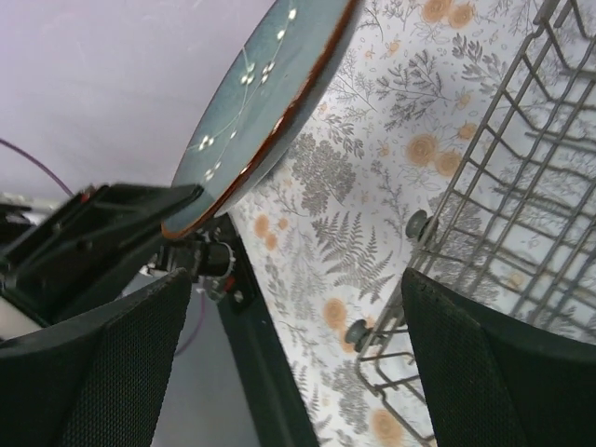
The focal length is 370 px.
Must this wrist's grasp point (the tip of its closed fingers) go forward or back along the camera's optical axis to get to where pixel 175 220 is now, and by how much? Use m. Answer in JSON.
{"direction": "forward", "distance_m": 0.094}

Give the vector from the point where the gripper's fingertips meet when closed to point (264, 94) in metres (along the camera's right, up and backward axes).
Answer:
(-0.023, 0.113, -0.108)

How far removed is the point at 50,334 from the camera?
8.0 centimetres

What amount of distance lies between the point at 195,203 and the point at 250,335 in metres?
0.424

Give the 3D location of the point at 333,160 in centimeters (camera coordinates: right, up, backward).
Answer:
(5.2, 9.8, -53.4)

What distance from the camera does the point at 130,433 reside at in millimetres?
95

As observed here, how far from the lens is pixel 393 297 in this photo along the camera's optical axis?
335 mm

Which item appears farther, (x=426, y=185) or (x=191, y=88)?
(x=191, y=88)

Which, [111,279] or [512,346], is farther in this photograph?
[111,279]

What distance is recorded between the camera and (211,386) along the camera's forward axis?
67.3 centimetres

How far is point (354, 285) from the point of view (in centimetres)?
47.8

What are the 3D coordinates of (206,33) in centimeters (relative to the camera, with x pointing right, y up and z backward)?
(-16.3, 34.5, -64.4)

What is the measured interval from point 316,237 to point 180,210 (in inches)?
12.36

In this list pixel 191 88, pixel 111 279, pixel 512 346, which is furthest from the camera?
pixel 191 88

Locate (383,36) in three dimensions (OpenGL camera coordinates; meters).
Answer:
(0.117, 0.262, -0.499)

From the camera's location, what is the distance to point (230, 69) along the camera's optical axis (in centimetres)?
31.8

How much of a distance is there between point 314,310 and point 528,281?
0.901ft

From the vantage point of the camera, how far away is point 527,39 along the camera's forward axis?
0.280 meters

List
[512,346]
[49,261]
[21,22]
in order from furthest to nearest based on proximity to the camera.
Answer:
[21,22] > [49,261] > [512,346]

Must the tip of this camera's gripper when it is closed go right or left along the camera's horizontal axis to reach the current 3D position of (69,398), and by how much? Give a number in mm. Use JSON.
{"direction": "left", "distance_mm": 43}

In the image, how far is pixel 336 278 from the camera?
19.68 inches

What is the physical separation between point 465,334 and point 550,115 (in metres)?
0.333

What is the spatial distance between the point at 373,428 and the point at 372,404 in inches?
1.05

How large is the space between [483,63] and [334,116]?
0.211 m

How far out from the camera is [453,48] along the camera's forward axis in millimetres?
422

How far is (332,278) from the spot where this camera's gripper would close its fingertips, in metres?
0.362
